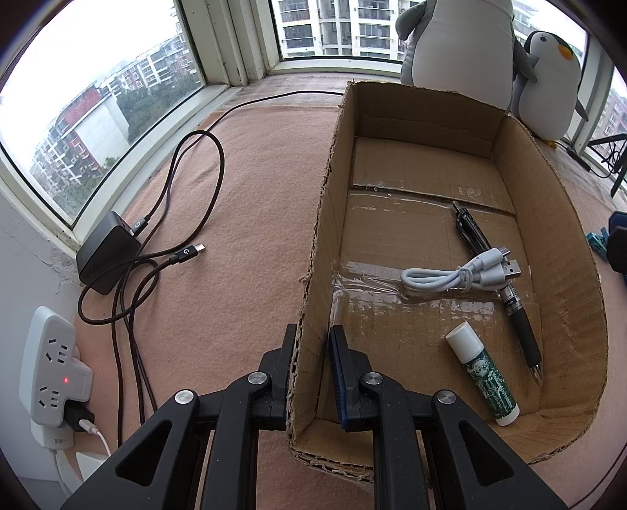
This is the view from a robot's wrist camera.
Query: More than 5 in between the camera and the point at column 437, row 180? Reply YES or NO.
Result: YES
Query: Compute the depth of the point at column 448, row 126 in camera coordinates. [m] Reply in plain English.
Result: The estimated depth of the point at column 448, row 126 from the camera is 0.185 m.
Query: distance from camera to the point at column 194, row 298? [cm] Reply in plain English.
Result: Along the camera's viewing axis, the point at column 194, row 298 is 16.4 cm out.
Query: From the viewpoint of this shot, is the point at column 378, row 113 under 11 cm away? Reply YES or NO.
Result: NO
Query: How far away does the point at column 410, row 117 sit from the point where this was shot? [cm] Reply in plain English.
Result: The distance from the camera to the point at column 410, row 117 is 18.9 cm.
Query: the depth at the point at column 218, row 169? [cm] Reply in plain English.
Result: From the viewpoint of this photo, the point at column 218, row 169 is 23.1 cm away.
